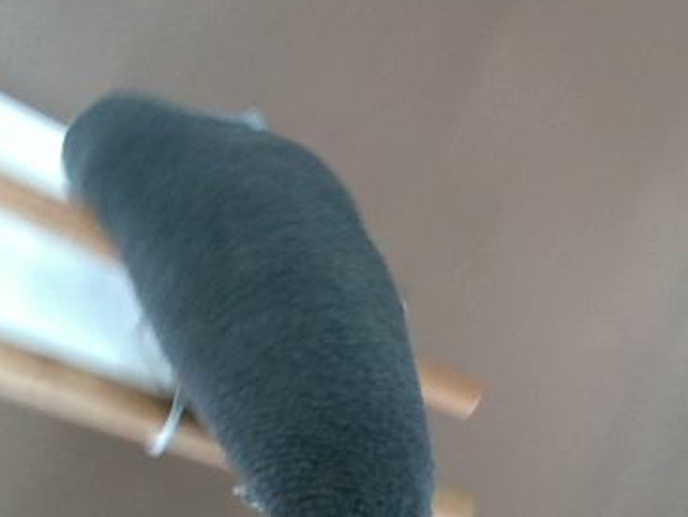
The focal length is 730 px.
- Which sits further from the lens, the surface at (391, 254) or the surface at (185, 292)?
- The surface at (391, 254)
- how far away is the surface at (673, 339) from the camera in this shot
No need to be exact.
- 46cm
- From this vantage point, how far off is the surface at (593, 172)? No need to be exact.
- 43cm
- Depth of the surface at (615, 307) from the viewer? No need to be exact.
- 44cm
- does the surface at (64, 339) exceed 50cm in distance from the camera
True or false?
- False
- Let me check the distance from the surface at (391, 254) to the surface at (185, 292). No need to be exact.
- 24cm
- What is the depth value of the surface at (673, 497)? No need to be exact.
- 48cm
